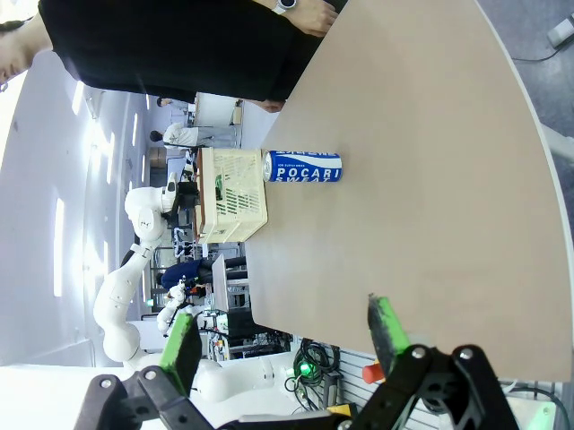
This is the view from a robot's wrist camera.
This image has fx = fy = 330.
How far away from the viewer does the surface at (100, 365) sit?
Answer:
roughly 3.703 metres
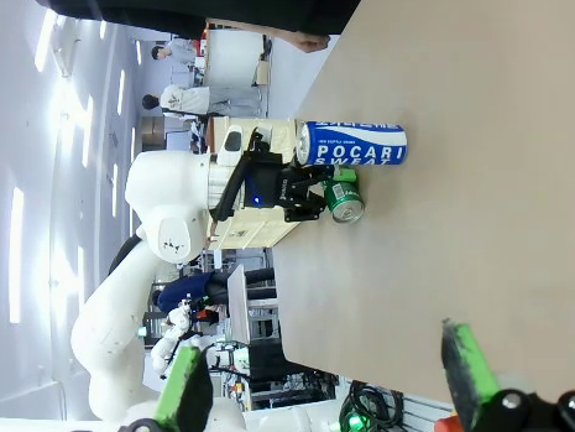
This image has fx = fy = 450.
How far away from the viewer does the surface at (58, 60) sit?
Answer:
roughly 4.361 metres
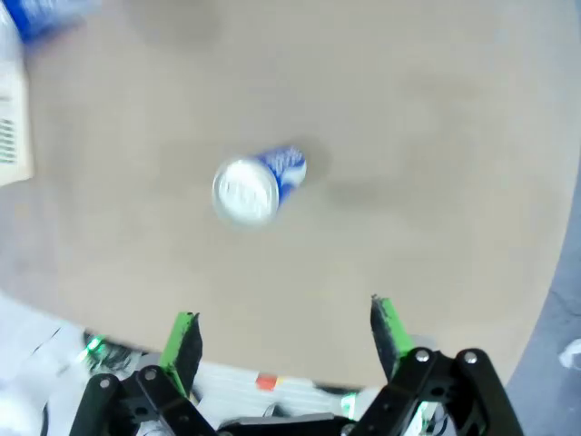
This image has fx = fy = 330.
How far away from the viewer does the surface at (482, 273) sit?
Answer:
roughly 0.348 metres
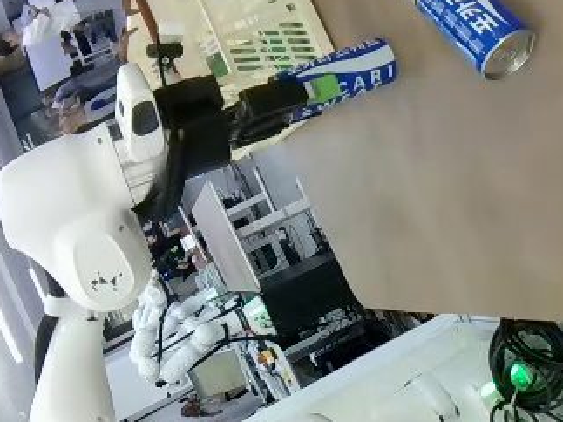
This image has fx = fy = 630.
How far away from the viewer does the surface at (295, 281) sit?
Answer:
roughly 3.109 metres
